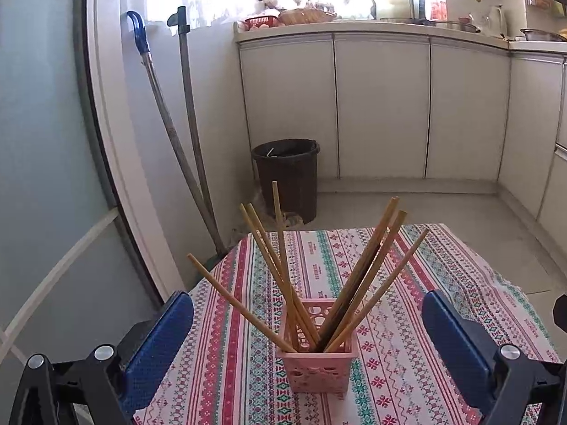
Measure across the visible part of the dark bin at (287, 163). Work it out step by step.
True span ~ 22.1 cm
Edges: (258, 178), (317, 181)
Apparent span = sqrt((317 - 258)**2 + (181 - 178)**2) = 59 px
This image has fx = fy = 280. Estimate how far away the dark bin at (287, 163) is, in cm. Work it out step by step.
Depth = focal length * true span / apparent span = 280 * 22.1 / 59 = 104.9 cm
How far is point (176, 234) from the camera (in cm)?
67.0
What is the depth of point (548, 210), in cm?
77.4
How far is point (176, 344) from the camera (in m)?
0.090
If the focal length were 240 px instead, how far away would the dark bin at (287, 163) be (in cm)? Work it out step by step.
Depth = focal length * true span / apparent span = 240 * 22.1 / 59 = 89.9 cm
